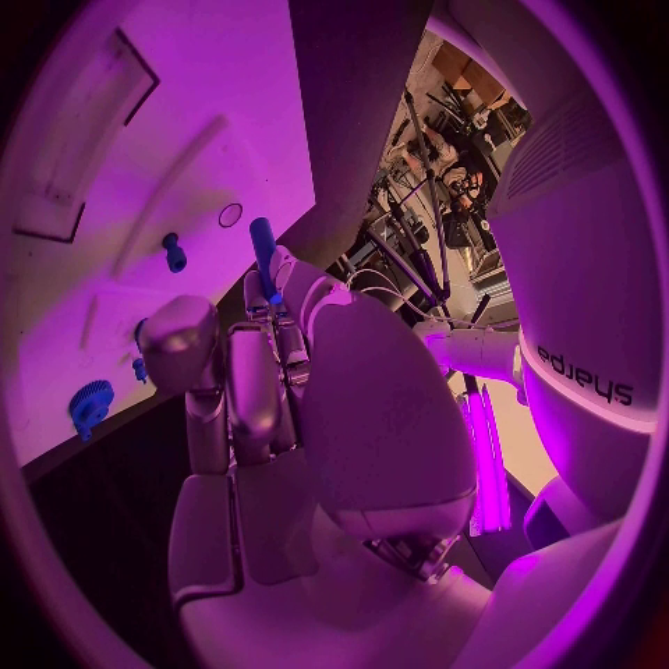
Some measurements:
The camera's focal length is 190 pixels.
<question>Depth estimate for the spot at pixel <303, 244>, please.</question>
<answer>Approximately 32.6 centimeters.</answer>
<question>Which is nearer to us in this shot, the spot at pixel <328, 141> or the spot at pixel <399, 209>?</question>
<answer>The spot at pixel <328, 141>.</answer>
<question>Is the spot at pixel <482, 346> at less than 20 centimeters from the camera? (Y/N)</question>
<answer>N.</answer>
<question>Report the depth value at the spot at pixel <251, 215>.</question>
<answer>Approximately 15.6 centimeters.</answer>
